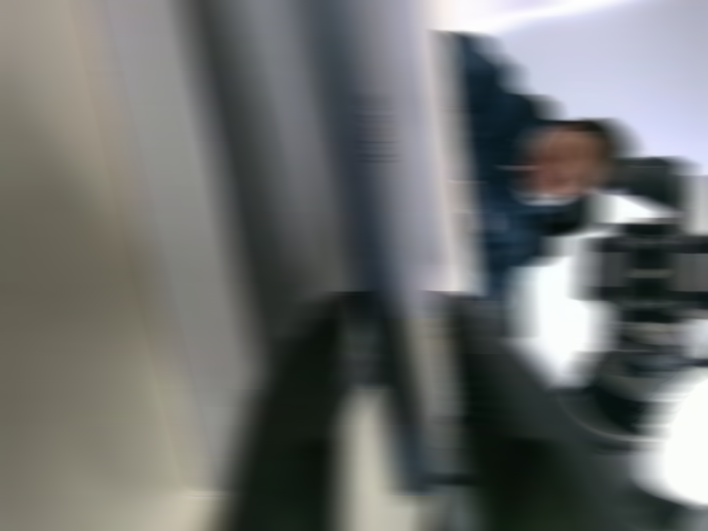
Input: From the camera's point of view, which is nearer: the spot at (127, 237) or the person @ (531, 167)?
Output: the spot at (127, 237)
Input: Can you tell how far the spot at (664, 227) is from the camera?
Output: 220 mm
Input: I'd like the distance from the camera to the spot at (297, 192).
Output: 104 mm
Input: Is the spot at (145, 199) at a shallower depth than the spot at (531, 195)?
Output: yes
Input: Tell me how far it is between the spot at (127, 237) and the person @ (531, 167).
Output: 1047 mm
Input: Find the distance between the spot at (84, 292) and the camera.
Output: 80 mm
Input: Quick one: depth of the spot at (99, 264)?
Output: 83 mm
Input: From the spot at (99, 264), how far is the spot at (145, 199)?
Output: 16 mm
